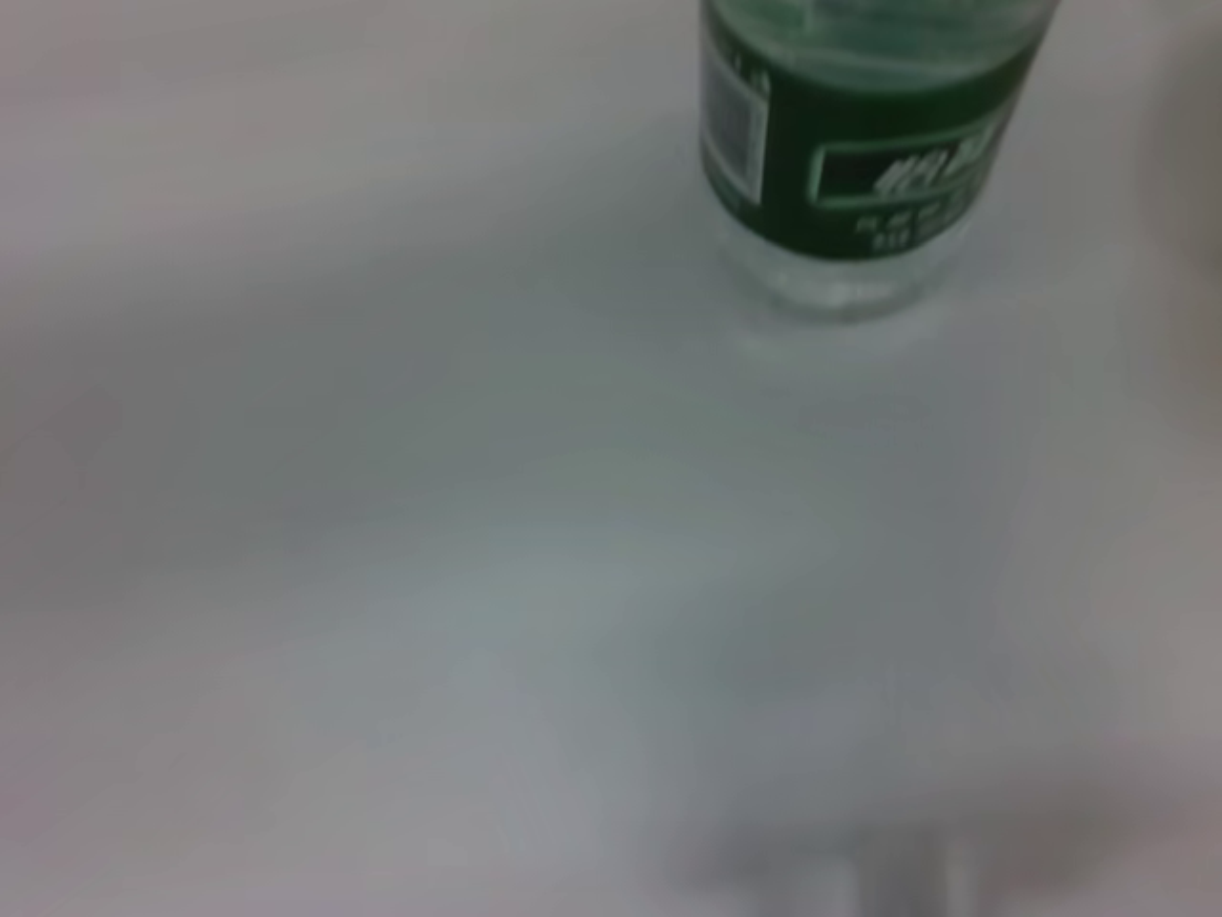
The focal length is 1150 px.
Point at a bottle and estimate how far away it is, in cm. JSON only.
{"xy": [854, 115], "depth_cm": 18.7}
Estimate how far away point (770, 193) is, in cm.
21.6
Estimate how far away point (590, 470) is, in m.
0.247
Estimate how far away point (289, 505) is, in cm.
24.8
